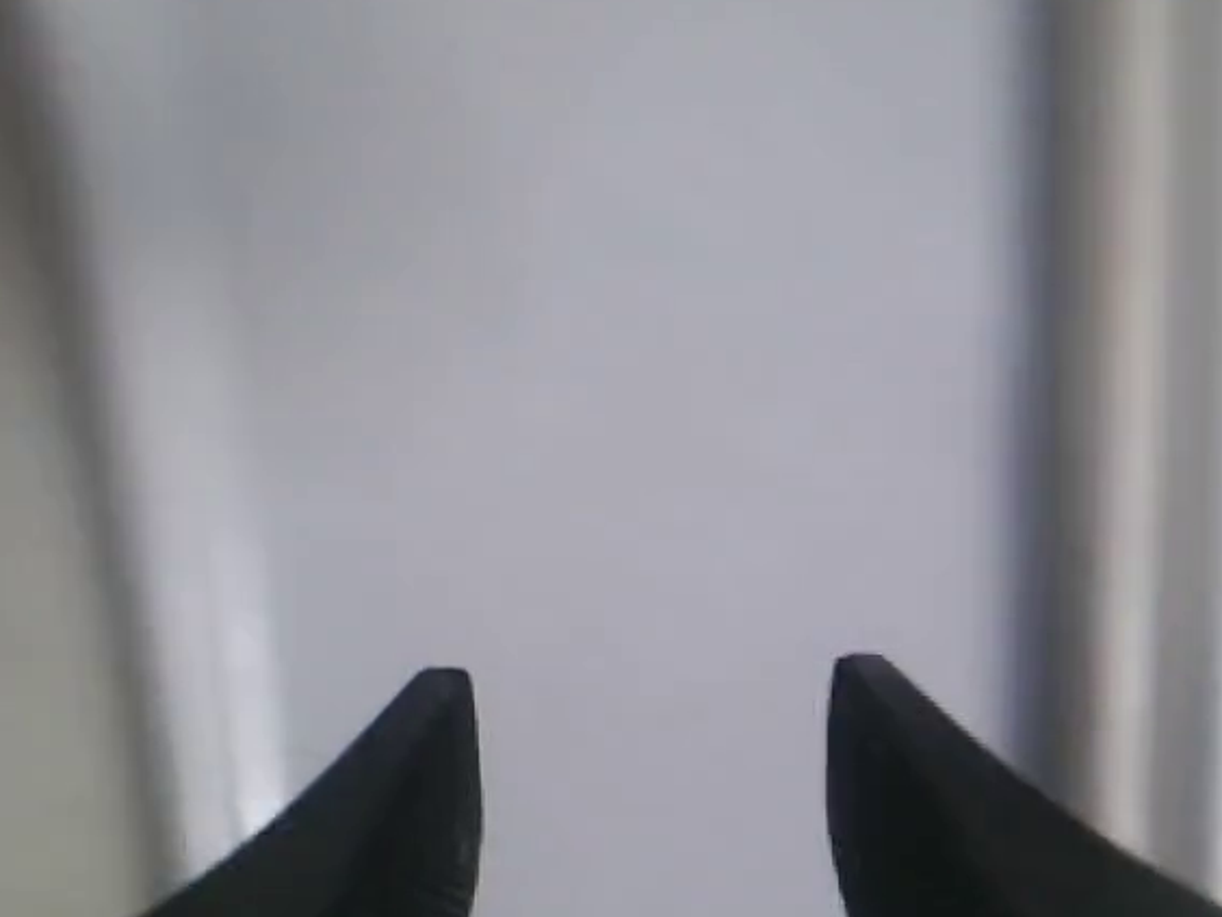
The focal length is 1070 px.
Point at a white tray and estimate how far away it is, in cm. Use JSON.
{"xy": [596, 360], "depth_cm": 19.7}
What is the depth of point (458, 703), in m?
0.106
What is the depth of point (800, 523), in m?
0.202
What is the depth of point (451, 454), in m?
0.200
